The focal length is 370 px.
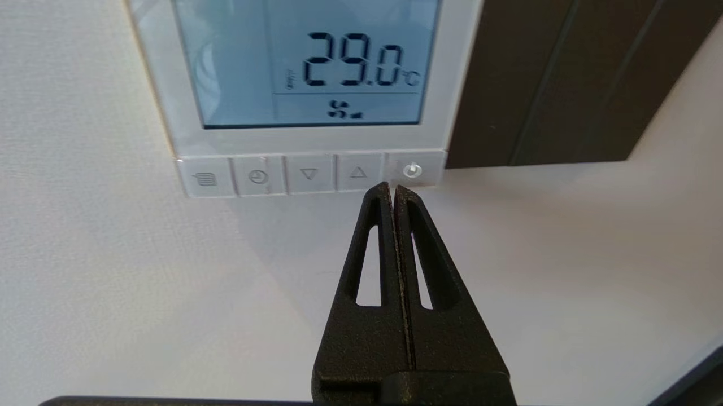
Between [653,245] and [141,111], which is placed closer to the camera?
[141,111]

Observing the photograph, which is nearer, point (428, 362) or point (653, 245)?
point (428, 362)

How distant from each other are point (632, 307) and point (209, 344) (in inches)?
10.72

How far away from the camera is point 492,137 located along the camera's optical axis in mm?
129

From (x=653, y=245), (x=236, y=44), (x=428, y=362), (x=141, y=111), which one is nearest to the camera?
(x=428, y=362)

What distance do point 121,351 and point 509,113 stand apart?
212mm

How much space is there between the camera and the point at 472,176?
15.1 centimetres

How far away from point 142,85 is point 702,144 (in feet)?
0.740

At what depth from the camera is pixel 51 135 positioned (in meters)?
0.114

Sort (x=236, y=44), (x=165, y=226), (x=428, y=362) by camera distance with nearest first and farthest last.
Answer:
(x=428, y=362) < (x=236, y=44) < (x=165, y=226)

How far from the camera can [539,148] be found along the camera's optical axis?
0.446 ft

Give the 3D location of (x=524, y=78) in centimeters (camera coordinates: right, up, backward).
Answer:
(5.1, 4.2, -11.5)

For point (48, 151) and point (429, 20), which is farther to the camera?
point (48, 151)

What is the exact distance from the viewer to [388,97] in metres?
0.107

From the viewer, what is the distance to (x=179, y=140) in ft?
0.341

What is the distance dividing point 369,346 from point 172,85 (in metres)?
0.081

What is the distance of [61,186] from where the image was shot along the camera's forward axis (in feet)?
0.411

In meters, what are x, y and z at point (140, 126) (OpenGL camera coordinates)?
(-0.071, 0.027, -0.117)

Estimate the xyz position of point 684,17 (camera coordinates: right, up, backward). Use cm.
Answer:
(9.9, 5.9, -11.2)

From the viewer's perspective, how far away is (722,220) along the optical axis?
0.202 metres

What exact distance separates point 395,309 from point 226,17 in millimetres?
79

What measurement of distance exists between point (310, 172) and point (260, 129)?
21 millimetres

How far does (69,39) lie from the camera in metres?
0.098
